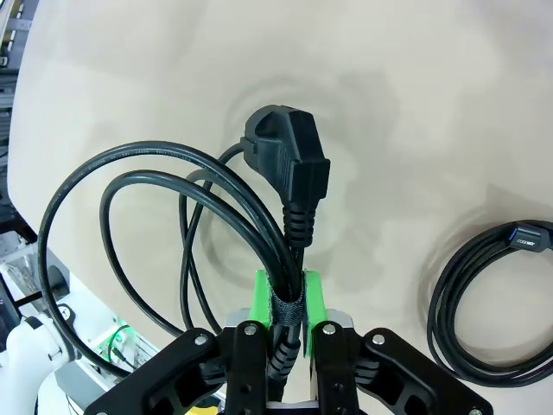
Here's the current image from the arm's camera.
Q: How far away does point (212, 188) sit from the point where this was shot? Roughly is fine.
A: 10 in
Q: Tell me how far into the scene point (291, 57) sits, measured from the camera. Roughly is fine.
A: 8 in
Q: is point (232, 178) nearer to camera compared to point (61, 179)
A: yes
